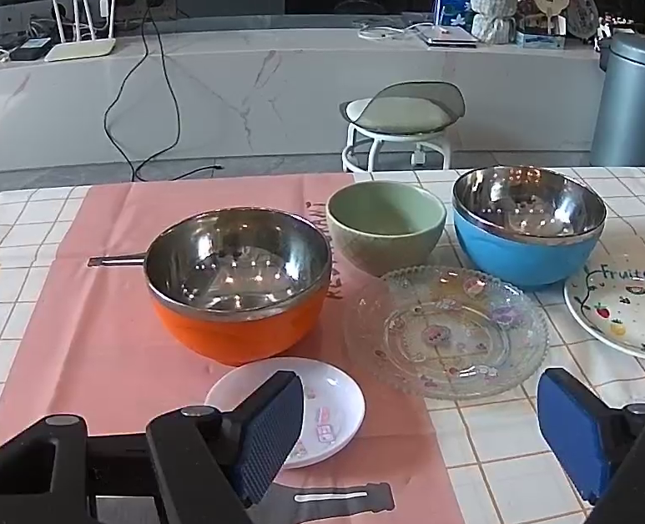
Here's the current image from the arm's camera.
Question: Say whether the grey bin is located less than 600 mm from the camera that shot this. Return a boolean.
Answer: false

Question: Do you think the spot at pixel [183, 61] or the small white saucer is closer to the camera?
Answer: the small white saucer

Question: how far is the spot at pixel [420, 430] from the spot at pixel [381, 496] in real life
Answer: 57 mm

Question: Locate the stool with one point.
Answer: [402, 118]

